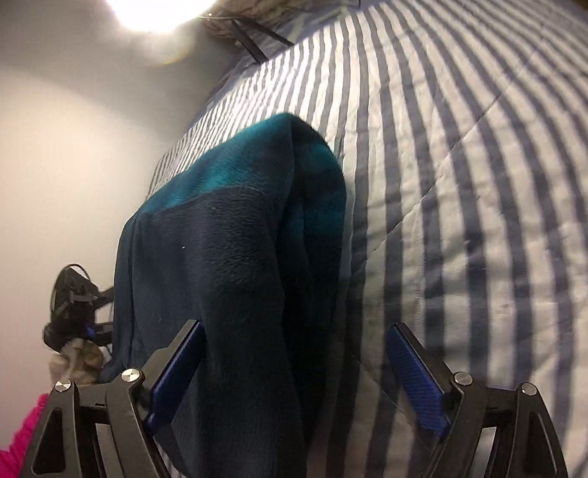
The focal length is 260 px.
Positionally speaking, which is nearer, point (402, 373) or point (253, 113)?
point (402, 373)

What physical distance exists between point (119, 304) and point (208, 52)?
46.08 inches

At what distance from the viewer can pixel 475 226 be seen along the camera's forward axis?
0.358 feet

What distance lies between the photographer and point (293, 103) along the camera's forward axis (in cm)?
29.1

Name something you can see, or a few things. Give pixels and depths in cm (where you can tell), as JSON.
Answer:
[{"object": "pink sleeve", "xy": [14, 458]}, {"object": "fleece", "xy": [227, 273], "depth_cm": 9.5}]

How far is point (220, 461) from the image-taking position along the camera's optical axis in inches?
3.20

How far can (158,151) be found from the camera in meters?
0.73

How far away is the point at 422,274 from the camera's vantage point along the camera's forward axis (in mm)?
119

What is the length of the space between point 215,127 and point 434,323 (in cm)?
50.8

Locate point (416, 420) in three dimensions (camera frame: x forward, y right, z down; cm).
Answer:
(8.9, 5.6, 8.3)

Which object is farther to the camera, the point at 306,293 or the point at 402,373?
the point at 306,293

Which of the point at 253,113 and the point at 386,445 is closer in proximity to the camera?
the point at 386,445

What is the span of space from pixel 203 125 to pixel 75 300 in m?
0.45

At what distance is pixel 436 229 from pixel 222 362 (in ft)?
0.39

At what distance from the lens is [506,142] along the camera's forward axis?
0.353 feet

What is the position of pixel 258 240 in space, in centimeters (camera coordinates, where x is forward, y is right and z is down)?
(10.2, -1.4, 0.1)

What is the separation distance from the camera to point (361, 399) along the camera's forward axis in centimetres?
11.2

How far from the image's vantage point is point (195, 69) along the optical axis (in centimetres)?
85.7
